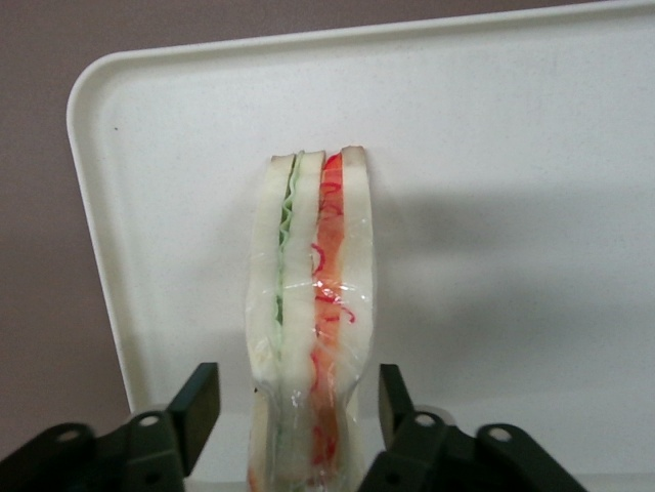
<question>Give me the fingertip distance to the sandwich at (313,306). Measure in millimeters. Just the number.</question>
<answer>38</answer>
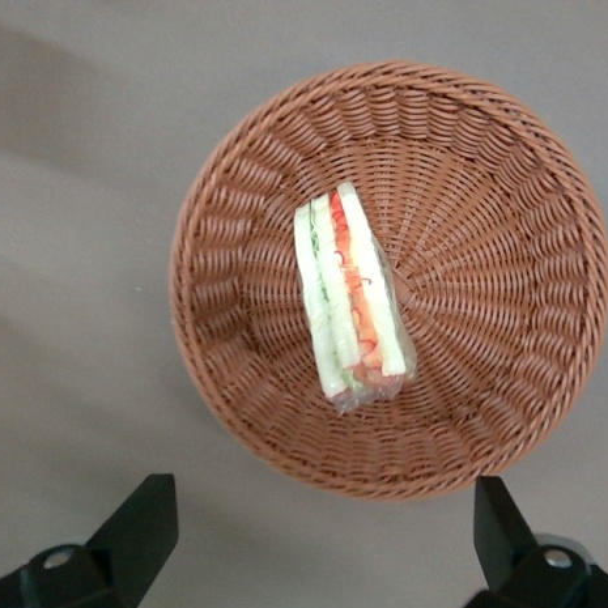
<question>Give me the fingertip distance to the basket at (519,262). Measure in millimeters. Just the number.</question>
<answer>258</answer>
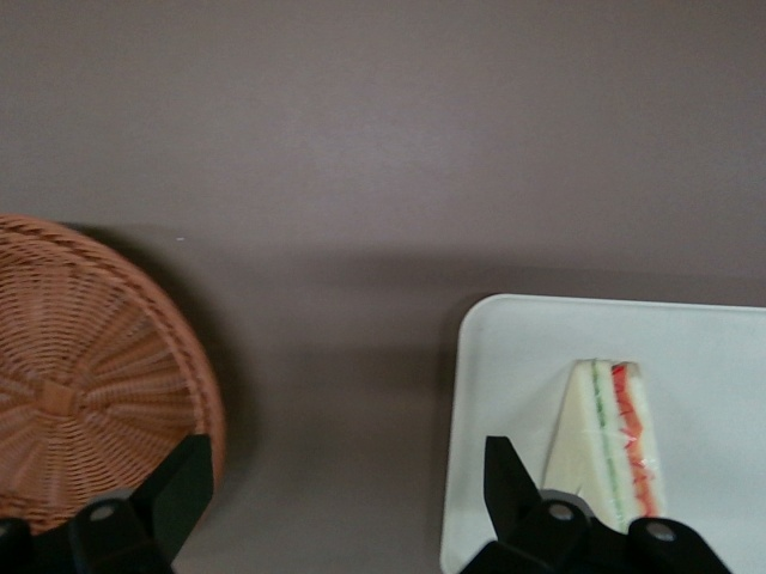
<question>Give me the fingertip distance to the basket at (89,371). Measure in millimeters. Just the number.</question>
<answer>300</answer>
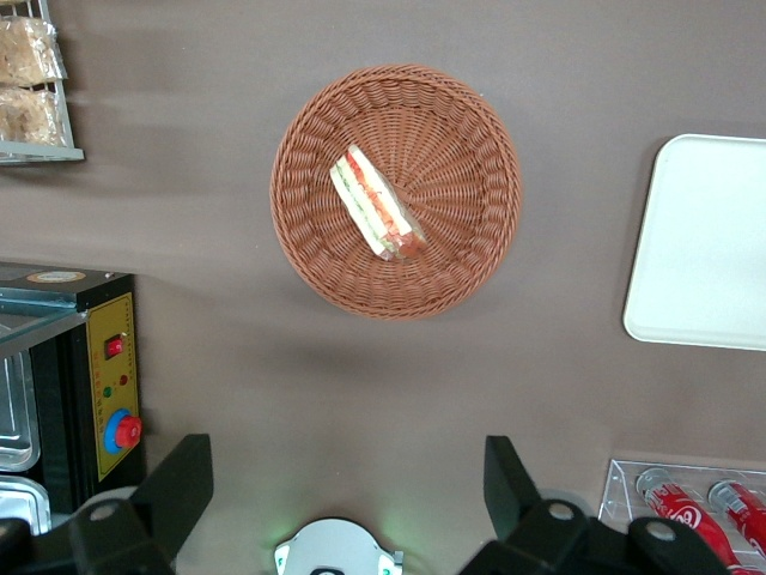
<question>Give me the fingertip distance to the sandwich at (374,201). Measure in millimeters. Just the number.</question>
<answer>366</answer>
